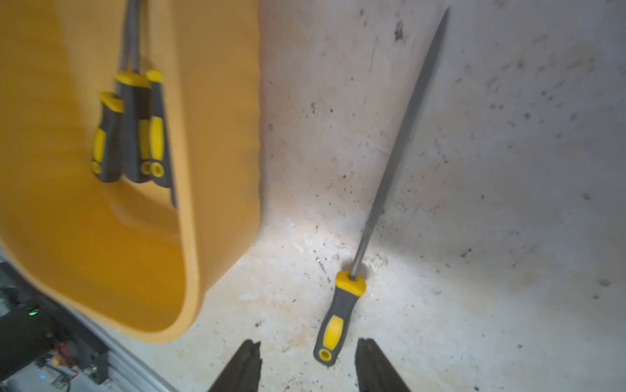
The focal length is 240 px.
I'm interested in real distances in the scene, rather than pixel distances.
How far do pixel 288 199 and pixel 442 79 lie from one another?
9.1 cm

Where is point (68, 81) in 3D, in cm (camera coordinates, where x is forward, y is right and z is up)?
(15.7, -16.3, 7.0)

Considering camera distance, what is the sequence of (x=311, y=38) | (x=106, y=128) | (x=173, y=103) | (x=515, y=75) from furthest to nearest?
1. (x=106, y=128)
2. (x=311, y=38)
3. (x=515, y=75)
4. (x=173, y=103)

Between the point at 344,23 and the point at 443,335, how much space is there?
15.3 cm

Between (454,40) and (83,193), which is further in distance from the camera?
(83,193)

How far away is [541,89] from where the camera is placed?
89 millimetres

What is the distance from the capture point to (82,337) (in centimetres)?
26.8

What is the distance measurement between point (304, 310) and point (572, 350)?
0.14 meters

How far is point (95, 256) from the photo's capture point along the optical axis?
15.4cm

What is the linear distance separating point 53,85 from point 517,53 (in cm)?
25.0

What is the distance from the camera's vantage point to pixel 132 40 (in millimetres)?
139

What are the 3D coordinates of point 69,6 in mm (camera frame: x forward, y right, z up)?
(145, -148, 107)

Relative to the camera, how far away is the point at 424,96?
0.10 meters

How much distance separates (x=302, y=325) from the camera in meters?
0.16

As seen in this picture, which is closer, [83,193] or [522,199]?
[522,199]

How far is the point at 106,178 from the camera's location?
0.535ft

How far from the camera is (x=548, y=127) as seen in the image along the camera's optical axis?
0.299 ft

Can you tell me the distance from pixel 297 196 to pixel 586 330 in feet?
0.47

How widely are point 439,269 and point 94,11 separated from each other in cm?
24.7

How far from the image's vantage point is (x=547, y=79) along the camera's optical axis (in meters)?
0.09

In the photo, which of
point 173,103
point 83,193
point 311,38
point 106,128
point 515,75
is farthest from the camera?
point 83,193

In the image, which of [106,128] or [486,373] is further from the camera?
[106,128]

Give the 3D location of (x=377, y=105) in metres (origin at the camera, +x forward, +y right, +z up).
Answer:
(0.110, 0.029, 0.038)
